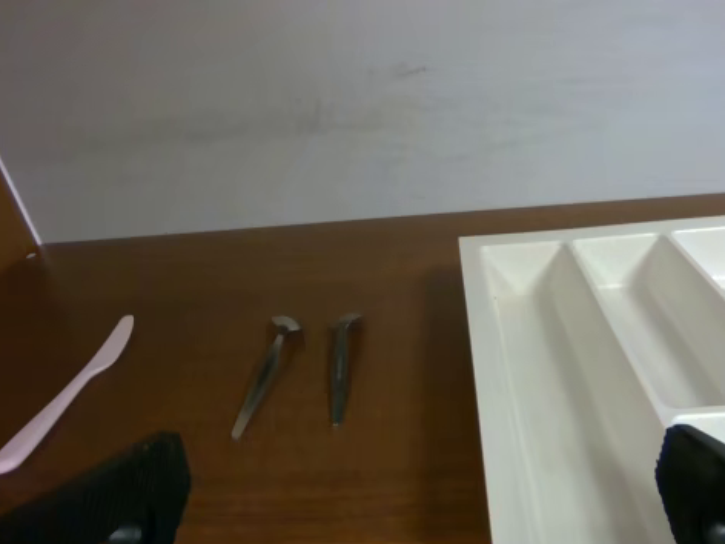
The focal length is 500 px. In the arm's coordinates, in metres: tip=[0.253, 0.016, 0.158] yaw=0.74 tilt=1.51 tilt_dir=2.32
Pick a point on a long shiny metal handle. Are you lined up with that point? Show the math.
Long shiny metal handle: at (263, 381)
Going straight down, the gripper lands: below the picture
Offset right in the picture ≈ -0.137 m
Offset up in the picture ≈ 0.217 m
Picture right, in the arm's axes = (cos(yaw), sin(yaw)) = (cos(0.74), sin(0.74)) = (0.738, 0.674)
Picture up, in the arm's axes = (-sin(yaw), cos(yaw)) = (-0.674, 0.738)
Move = offset right · picture right + offset up · picture up = -0.137 · (0.738, 0.674) + 0.217 · (-0.674, 0.738) = (-0.247, 0.068) m
Goal = tip + move = (0.253, 0.016) + (-0.247, 0.068) = (0.006, 0.084) m
Distance to move = √((-0.247)² + 0.068²) = 0.256 m
Lined up (within 0.02 m)? 0.256 ≥ 0.02, so no
